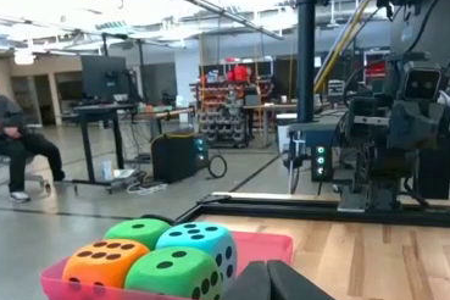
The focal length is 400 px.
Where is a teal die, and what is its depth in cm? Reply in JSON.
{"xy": [207, 237], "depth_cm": 47.6}
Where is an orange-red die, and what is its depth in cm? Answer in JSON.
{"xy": [101, 261], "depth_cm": 42.1}
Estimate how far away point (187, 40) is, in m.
5.65
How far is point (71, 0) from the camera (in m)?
5.41
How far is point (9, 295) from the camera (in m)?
2.39
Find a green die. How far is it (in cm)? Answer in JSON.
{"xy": [175, 271], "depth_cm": 39.0}
